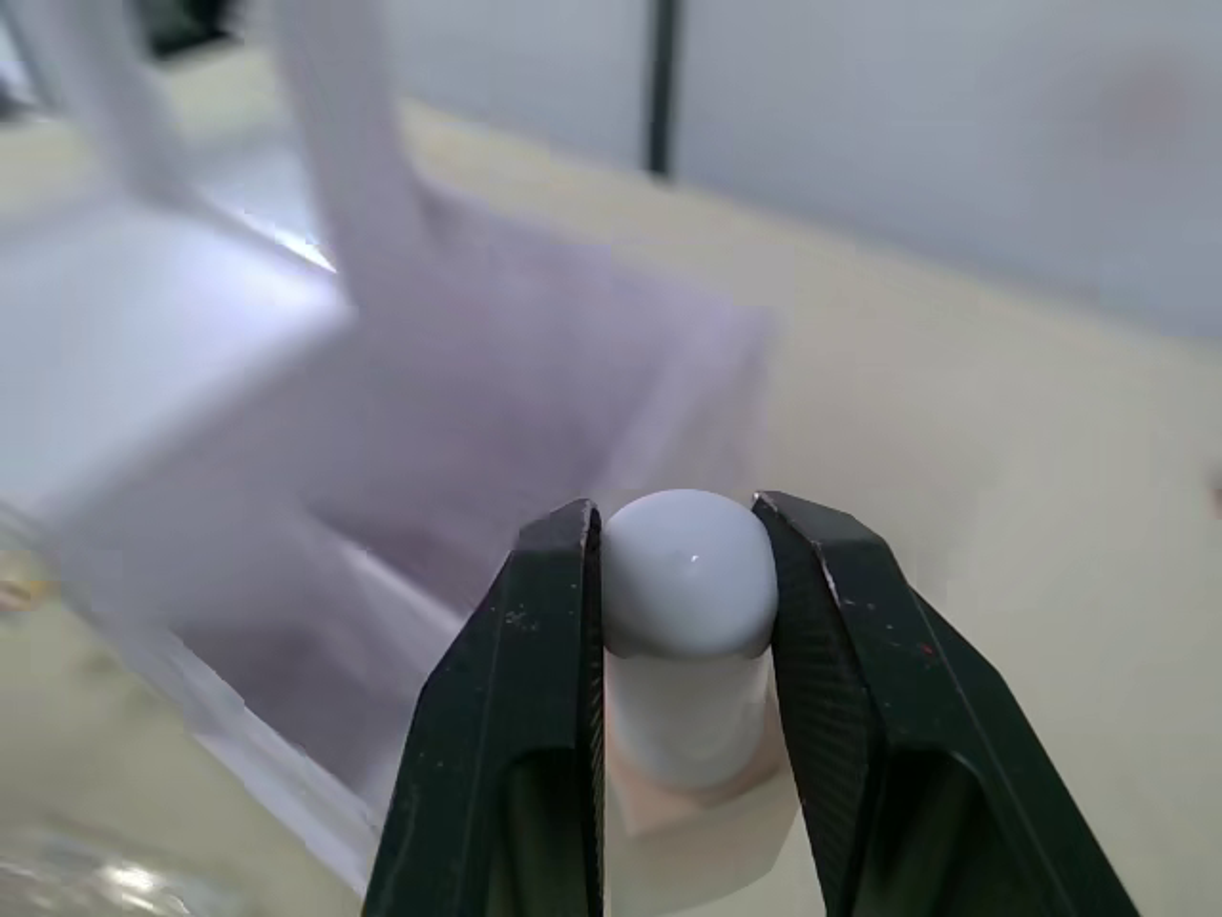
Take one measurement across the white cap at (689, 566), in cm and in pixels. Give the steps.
Actual size ≈ 2.0 cm
Endpoints: (689, 490), (689, 658)
Size in the image = 658 - 490 = 168 px
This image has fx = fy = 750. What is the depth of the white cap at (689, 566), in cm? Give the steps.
Distance from the camera = focal length × actual size / size in the image = 750 × 2.0 / 168 = 8.9 cm
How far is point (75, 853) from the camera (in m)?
0.24
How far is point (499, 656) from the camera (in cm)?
6.5
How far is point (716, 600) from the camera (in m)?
0.08
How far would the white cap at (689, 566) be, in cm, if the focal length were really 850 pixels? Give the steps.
Distance from the camera = focal length × actual size / size in the image = 850 × 2.0 / 168 = 10.1 cm
